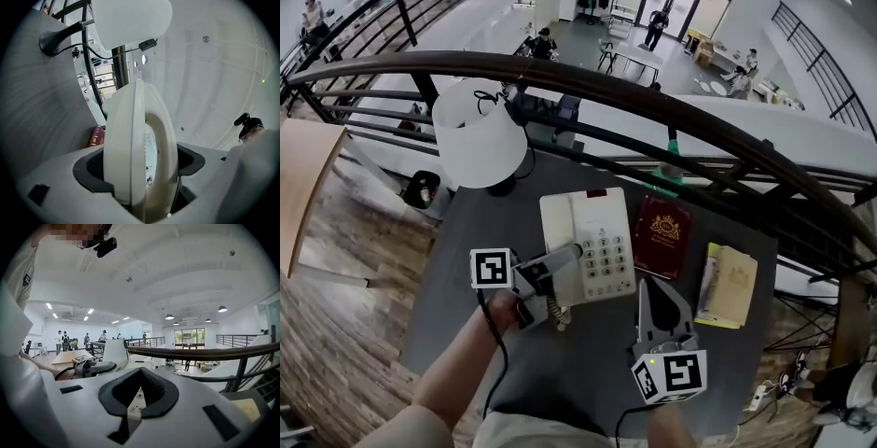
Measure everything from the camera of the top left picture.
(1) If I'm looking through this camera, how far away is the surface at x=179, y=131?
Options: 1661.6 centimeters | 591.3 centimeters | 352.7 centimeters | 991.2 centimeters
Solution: 352.7 centimeters
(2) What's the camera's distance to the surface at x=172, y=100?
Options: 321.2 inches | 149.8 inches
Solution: 149.8 inches
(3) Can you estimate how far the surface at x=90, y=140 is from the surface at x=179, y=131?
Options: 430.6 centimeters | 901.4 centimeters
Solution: 430.6 centimeters
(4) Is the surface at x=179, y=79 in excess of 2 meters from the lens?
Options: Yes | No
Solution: Yes
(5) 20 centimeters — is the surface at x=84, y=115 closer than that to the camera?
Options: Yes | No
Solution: No
